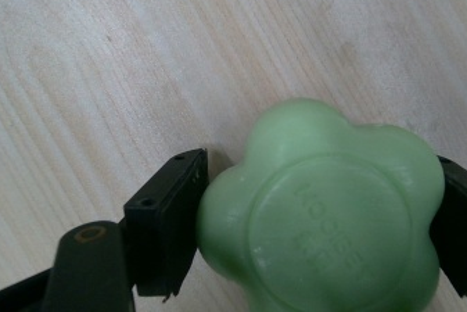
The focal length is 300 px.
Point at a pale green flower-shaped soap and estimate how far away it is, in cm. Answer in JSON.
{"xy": [316, 214], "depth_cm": 6.2}
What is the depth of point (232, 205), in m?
0.067
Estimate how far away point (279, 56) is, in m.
0.101
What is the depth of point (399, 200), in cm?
6.3
